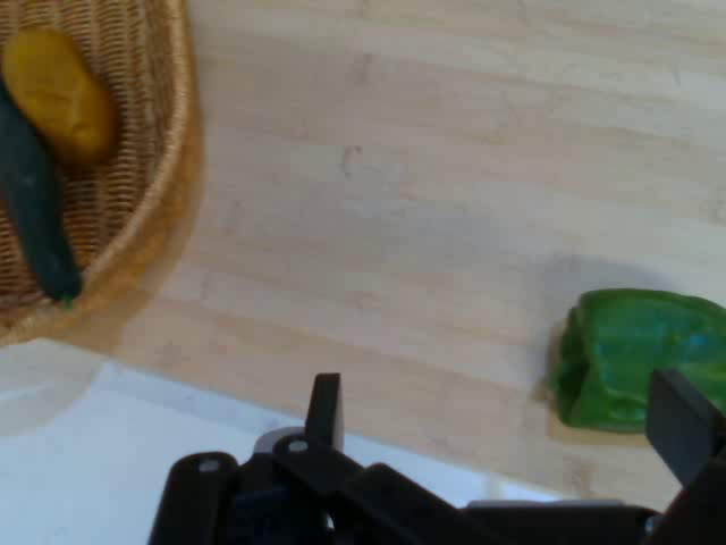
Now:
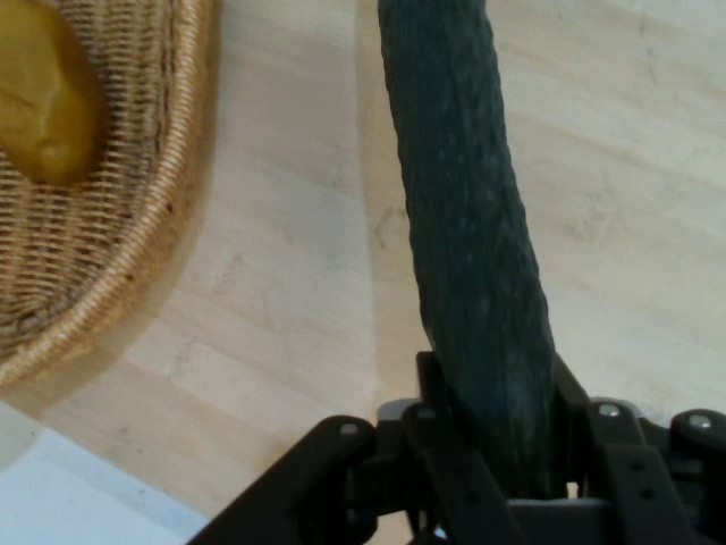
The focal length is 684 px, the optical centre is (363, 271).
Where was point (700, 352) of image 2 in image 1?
[593, 205]
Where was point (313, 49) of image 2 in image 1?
[269, 43]
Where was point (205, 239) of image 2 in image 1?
[209, 195]
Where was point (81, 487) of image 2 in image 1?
[139, 398]
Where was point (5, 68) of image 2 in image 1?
[42, 76]
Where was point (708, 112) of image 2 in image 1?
[569, 39]
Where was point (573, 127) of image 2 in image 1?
[474, 66]
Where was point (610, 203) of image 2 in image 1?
[510, 114]
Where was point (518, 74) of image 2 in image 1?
[427, 35]
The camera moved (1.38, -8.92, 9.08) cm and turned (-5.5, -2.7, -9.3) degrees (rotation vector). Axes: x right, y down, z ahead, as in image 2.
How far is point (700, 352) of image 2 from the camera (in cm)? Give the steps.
In image 1: (593, 205)
Lens distortion: small
With the camera's turn undone = (593, 205) rotated by (5.5, 2.7, 9.3) degrees = (646, 179)
Shift in y = 179 - 352 = -173 px
Pixels from centre = 179 - 271 = -92 px
Depth = (focal length * move down - pixels from centre * move ahead) / shift = (684 * (-8.92) - (-92) * 9.08) / (-173) = (-6101.28 - (-835.36)) / (-173) = -5265.92 / (-173) = 30.4 cm
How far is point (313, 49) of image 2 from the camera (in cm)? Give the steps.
In image 1: (269, 43)
Lens distortion: small
With the camera's turn undone = (269, 43) rotated by (5.5, 2.7, 9.3) degrees = (343, -41)
Shift in y = -41 - 49 = -90 px
Pixels from centre = -41 - 271 = -312 px
Depth = (focal length * move down - pixels from centre * move ahead) / shift = (684 * (-8.92) - (-312) * 9.08) / (-90) = (-6101.28 - (-2832.96)) / (-90) = -3268.32 / (-90) = 36.3 cm
